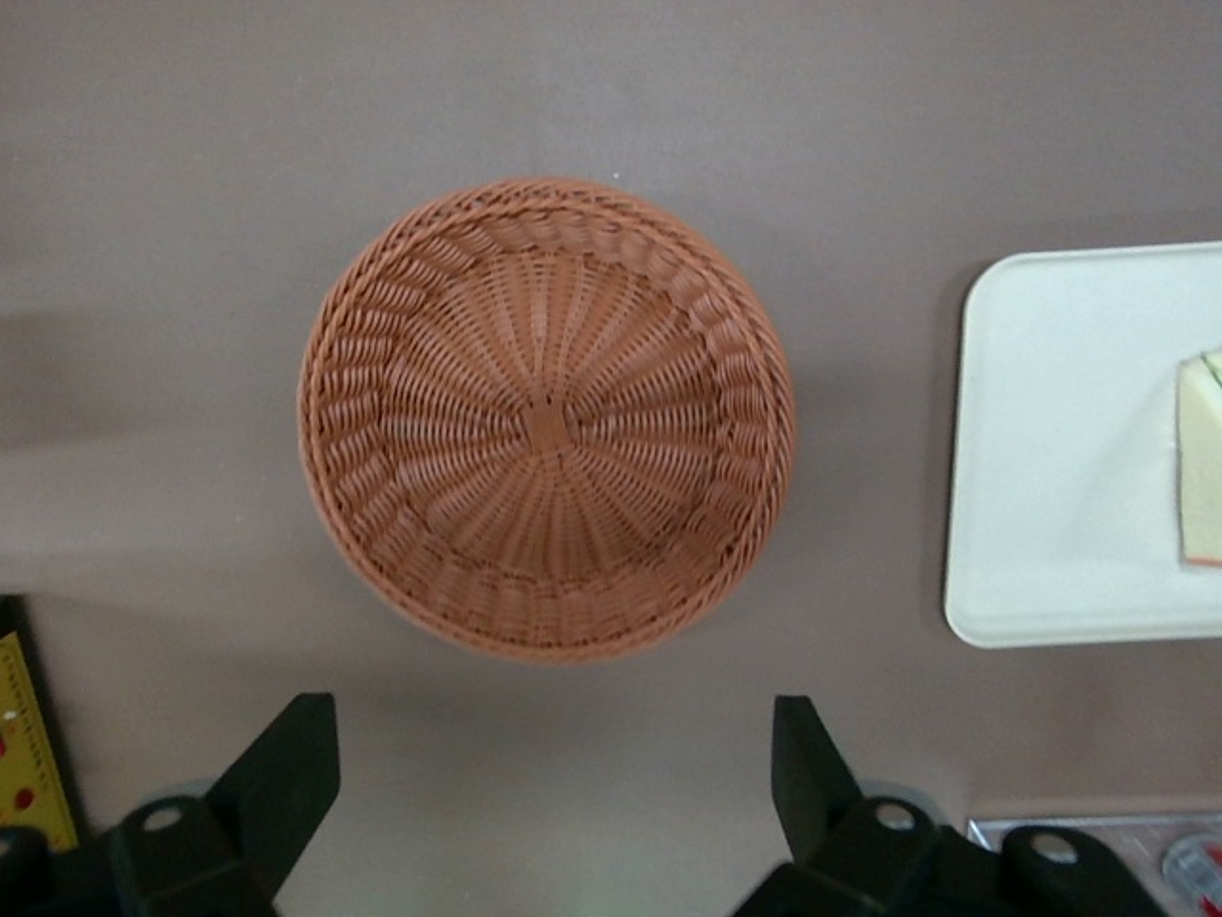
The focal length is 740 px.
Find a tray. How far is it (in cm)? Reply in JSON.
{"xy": [1070, 461], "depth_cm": 48.7}
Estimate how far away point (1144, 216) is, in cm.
44.4
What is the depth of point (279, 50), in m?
0.431
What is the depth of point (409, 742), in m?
0.561
